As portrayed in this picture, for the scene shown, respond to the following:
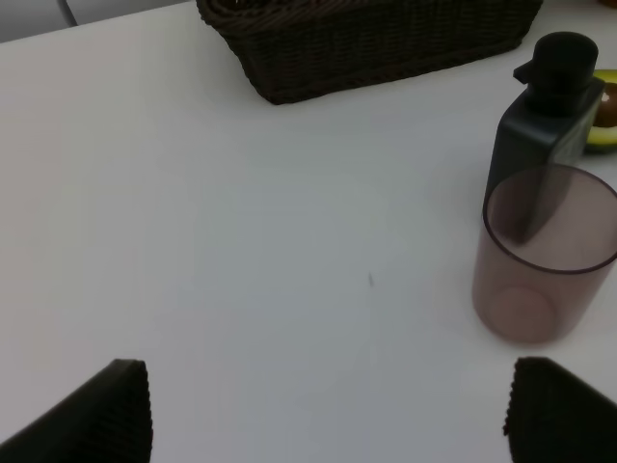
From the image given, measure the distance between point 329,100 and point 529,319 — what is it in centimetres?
25.9

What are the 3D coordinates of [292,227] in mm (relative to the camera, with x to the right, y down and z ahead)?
(-11, -1, 428)

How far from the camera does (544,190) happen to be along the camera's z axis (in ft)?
1.086

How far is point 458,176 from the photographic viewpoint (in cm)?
44.5

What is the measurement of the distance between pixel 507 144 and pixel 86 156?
0.328 m

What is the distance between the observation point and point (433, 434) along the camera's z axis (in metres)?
0.335

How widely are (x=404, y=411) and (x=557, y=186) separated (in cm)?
15.4

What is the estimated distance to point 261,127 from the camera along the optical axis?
49.1cm

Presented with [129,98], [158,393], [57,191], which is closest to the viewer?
[158,393]

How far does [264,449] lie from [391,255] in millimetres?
153

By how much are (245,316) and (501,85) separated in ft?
0.967

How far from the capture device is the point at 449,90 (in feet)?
1.643

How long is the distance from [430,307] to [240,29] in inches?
9.33

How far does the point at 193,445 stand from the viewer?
0.342 metres

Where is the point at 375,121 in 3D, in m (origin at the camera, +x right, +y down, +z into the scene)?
(0.056, -0.089, 0.486)

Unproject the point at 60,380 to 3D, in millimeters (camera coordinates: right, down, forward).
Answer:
(-155, 95, 371)

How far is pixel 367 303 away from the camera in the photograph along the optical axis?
0.387 m

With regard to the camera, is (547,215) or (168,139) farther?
(168,139)

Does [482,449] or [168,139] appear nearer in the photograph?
[482,449]

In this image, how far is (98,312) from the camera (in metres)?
0.398

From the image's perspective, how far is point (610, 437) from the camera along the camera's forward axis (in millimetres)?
84

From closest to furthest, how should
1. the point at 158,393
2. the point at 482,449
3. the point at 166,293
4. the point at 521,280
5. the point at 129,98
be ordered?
the point at 521,280 → the point at 482,449 → the point at 158,393 → the point at 166,293 → the point at 129,98

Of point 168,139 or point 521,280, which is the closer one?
point 521,280
